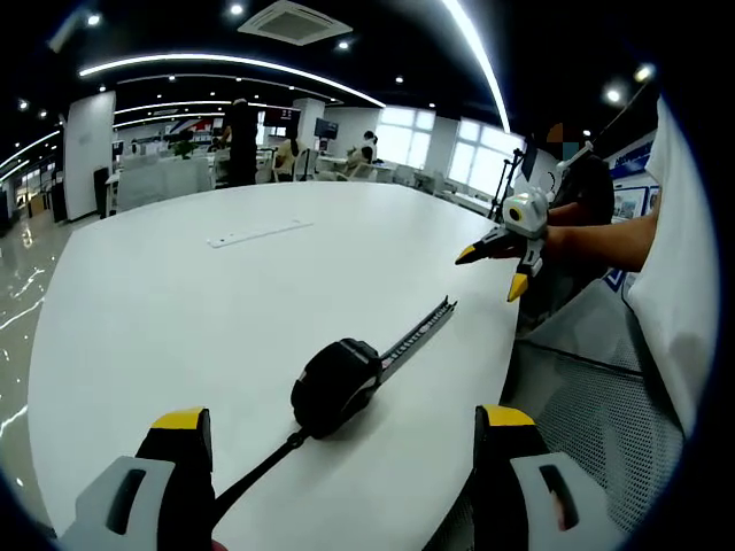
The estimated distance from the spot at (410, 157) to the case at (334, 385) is 670 cm.
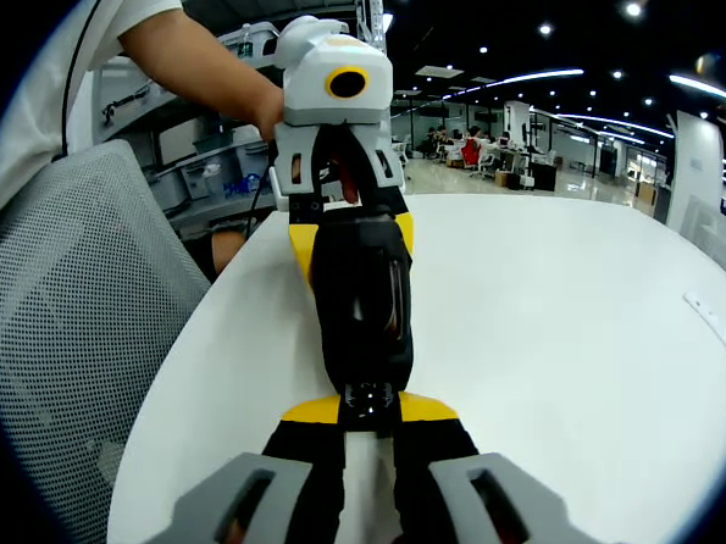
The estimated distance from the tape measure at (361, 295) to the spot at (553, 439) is 13 cm.
